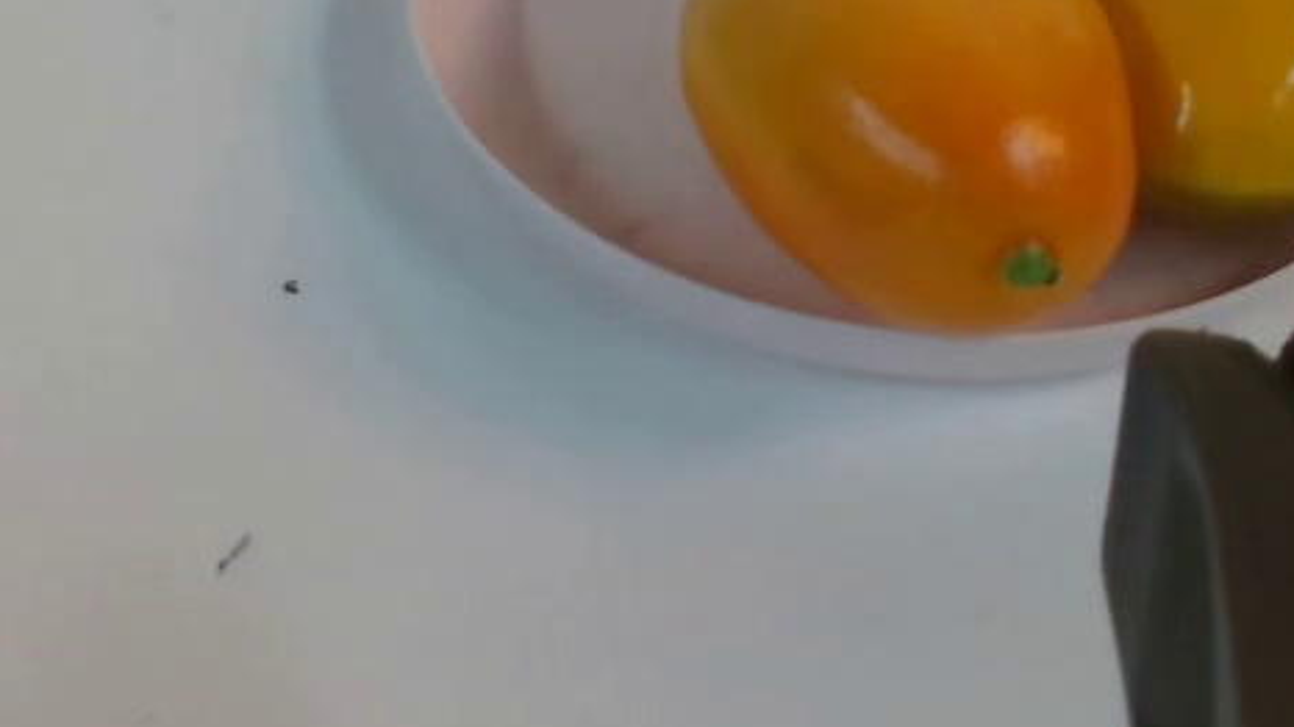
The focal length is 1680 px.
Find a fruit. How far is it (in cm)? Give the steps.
Position in the image: (906, 79)
Opposite edges: (684, 67), (1120, 67)
Size in pixels = 1120 − 684 = 436 px
True size ≈ 6.4 cm
Depth = focal length × true size ÷ size in pixels = 1680 × 6.4 ÷ 436 = 24.7 cm
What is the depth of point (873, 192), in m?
0.231
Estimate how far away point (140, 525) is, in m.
0.246
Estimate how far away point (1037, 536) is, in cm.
24.5
